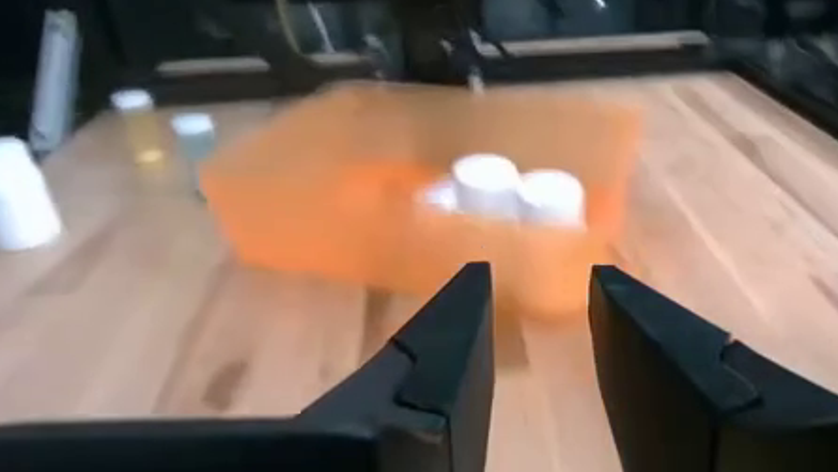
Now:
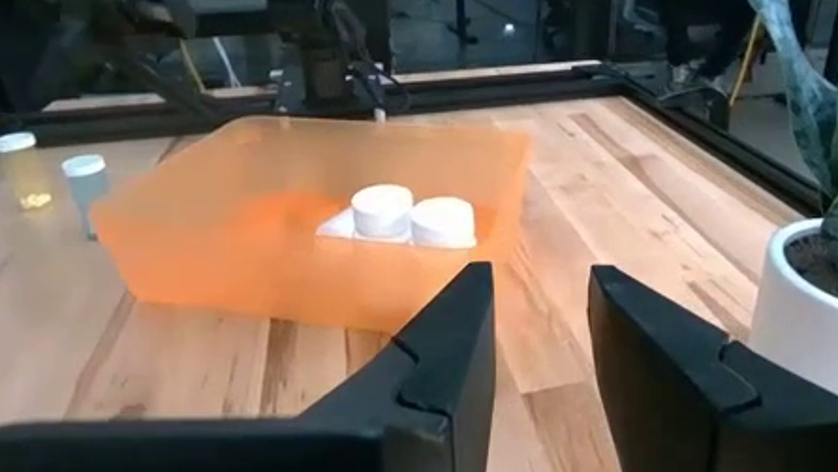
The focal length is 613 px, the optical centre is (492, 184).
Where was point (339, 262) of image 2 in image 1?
[439, 234]
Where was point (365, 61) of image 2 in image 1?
[463, 28]
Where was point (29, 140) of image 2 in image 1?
[143, 97]
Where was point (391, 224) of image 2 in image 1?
[495, 198]
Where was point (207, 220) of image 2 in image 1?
[306, 184]
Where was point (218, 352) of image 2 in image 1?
[316, 317]
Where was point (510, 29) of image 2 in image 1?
[600, 3]
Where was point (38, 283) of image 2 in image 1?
[150, 236]
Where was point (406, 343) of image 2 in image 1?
on the gripper
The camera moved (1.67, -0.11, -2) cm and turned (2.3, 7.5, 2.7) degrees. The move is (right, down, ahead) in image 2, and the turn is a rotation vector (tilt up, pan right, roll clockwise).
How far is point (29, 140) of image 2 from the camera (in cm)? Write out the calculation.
Match in image 1: (143, 97)
Lens distortion: small
Corrected for the turn = (143, 97) rotated by (-2.3, -7.5, -2.7) degrees = (26, 135)
Disparity in y = 135 - 140 = -5 px, too small to triangulate
Depth by eye: about 49.8 cm
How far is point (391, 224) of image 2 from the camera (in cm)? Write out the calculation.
Match in image 1: (495, 198)
Lens distortion: small
Corrected for the turn = (495, 198) rotated by (-2.3, -7.5, -2.7) degrees = (416, 225)
Disparity in x = 416 - 391 = 25 px
Pixels from centre = 416 - 492 = -76 px
Depth = (focal length * move right - pixels from centre * move ahead) / disparity = (613 * 1.67 - (-76) * (-2)) / 25 = (1023.71 - 152) / 25 = 871.71 / 25 = 34.9 cm
